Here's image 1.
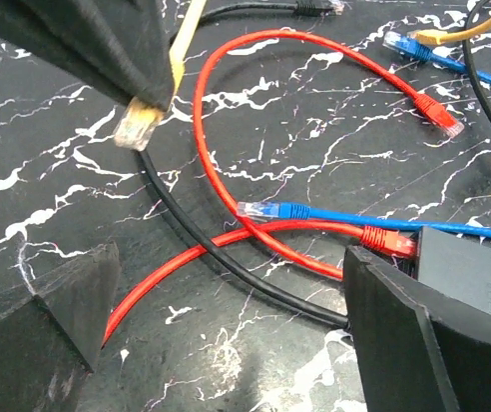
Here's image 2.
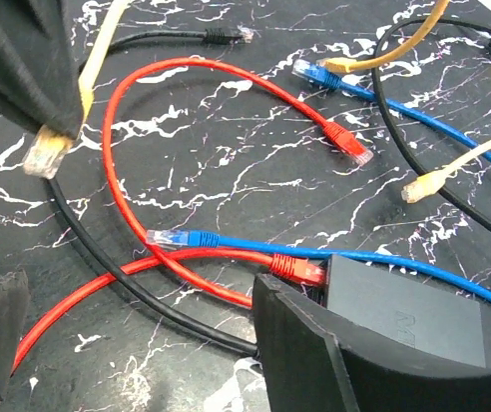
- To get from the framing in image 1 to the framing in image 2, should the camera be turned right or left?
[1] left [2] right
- [2]
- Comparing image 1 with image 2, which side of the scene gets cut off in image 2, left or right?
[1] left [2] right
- [1]
